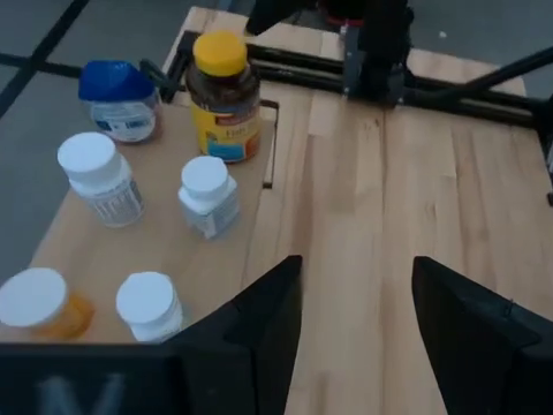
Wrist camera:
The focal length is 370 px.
### Should a stitched panorama frame go on the left or right edge to reveal more space on the side of the gripper opposite the yellow cap @ (220, 52)?
right

### Suppose this photo were printed on window glass so it reads correctly from indoors. Seen from outdoors, is the blue-capped bottle @ (118, 96) to the left or right of the yellow cap @ (220, 52)?
right

### Is the gripper's horizontal pixel coordinate smaller or larger than the blue-capped bottle @ (118, 96)'s, when x is measured from the right edge of the camera image?
smaller

